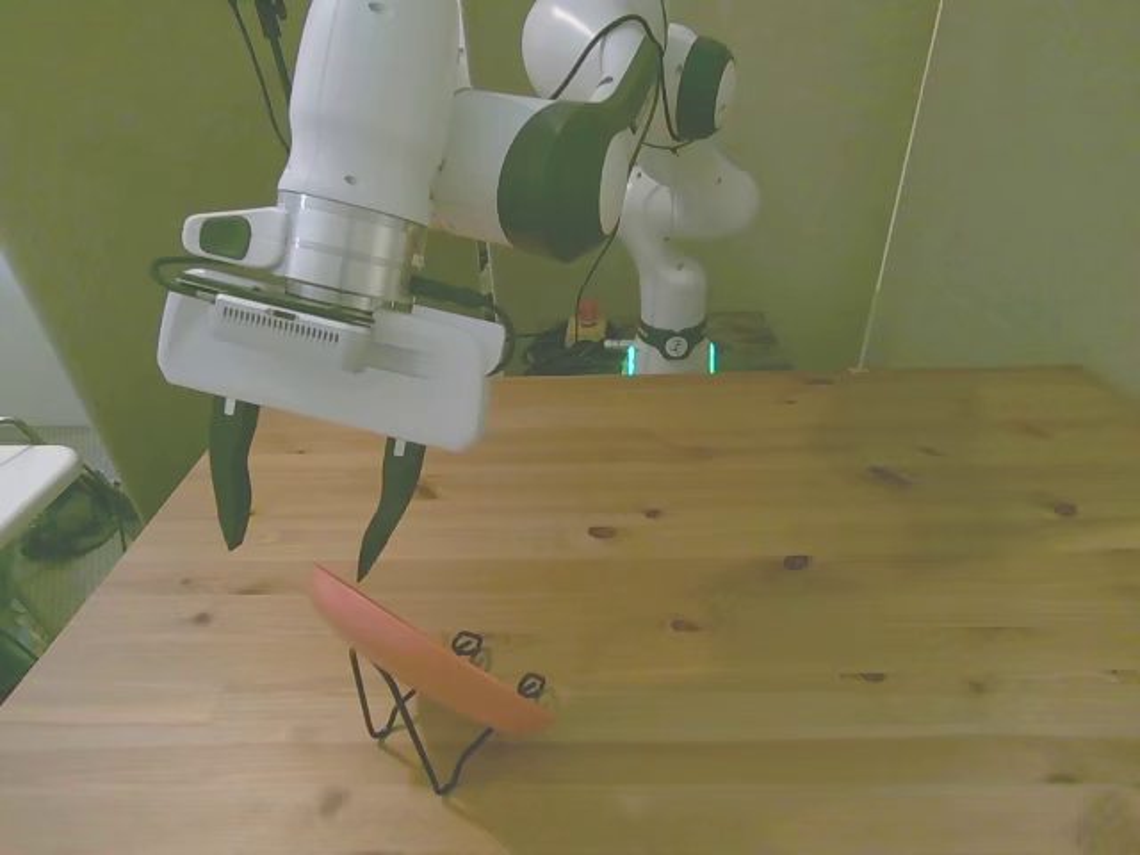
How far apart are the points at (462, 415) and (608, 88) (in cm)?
25.4
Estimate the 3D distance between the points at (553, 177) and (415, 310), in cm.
11.2
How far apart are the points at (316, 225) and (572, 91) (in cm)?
30.7
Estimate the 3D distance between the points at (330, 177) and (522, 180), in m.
0.110
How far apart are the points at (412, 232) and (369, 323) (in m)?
0.057
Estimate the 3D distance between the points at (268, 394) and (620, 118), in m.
0.279
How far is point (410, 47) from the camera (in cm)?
35.7
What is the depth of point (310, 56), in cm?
35.6
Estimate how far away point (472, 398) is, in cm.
39.9
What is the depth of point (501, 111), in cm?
41.9
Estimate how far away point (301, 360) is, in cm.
40.4
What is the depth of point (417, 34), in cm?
35.8
